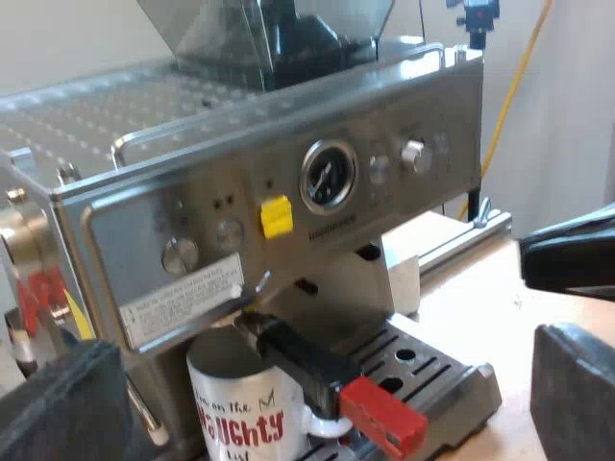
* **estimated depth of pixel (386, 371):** 52.9 cm
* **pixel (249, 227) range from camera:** 31.8 cm
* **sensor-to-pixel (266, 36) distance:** 35.5 cm
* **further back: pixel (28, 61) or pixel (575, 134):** pixel (575, 134)
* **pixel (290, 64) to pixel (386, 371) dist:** 28.9 cm
